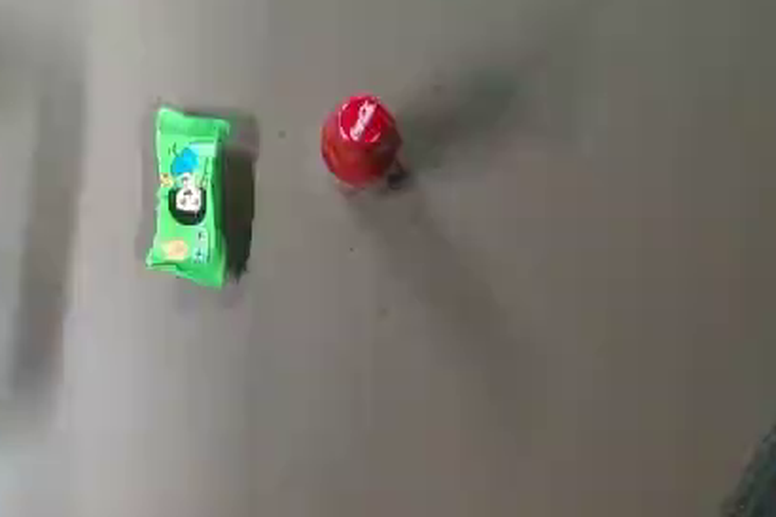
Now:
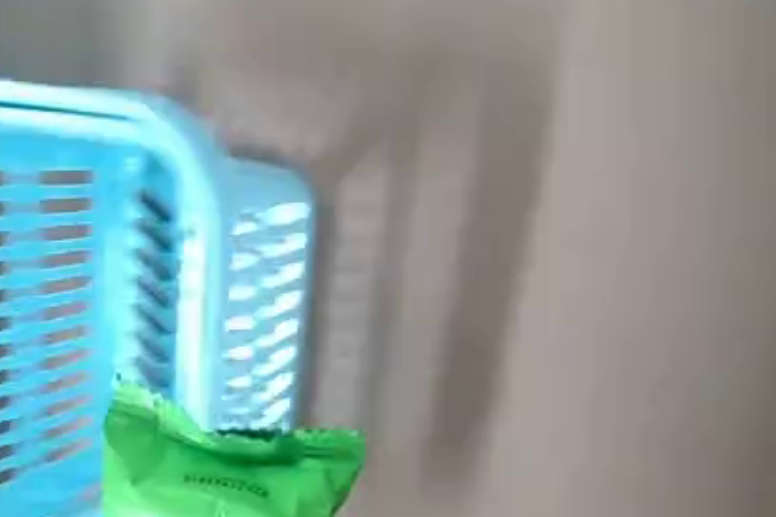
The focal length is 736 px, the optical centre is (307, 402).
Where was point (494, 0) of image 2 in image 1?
[43, 12]
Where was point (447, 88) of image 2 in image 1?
[12, 73]
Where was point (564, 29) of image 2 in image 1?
[93, 38]
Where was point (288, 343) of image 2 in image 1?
out of view
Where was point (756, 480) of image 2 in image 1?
[246, 367]
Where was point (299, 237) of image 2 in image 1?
out of view
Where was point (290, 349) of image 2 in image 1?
out of view
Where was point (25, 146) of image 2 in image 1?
out of view
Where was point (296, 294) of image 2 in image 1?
out of view
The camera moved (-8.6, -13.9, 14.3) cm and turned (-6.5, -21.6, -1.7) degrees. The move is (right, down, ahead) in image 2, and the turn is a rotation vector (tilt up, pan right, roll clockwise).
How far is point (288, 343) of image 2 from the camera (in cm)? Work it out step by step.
Same point in image 1: out of view, so can't triangulate
Depth by eye ≈ 49.0 cm
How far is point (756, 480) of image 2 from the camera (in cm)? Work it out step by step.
Same point in image 1: (246, 367)
Lens distortion: small
Without the rotation = (246, 367) rotated by (6.5, 21.6, 1.7) degrees = (534, 281)
Parallax in x = 534 − 756 = -222 px
Pixels from centre = 534 − 307 = 227 px
Depth = (focal length × move right − pixels from centre × move ahead) ÷ parallax = (736 × (-8.6) − 227 × 14.3) ÷ (-222) = (-6329.6 − 3246.1) ÷ (-222) = -9575.7 ÷ (-222) = 43.1 cm
